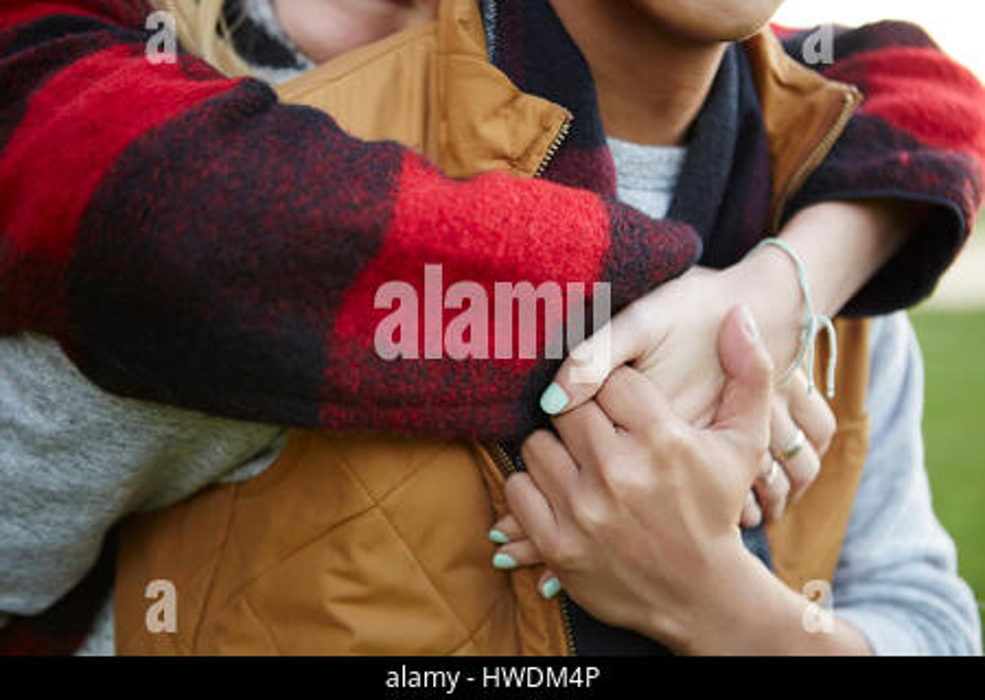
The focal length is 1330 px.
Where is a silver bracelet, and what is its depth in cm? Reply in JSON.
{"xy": [808, 327], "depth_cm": 52.9}
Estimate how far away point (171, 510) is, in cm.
53.6
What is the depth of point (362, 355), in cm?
45.1
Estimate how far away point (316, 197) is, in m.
0.44
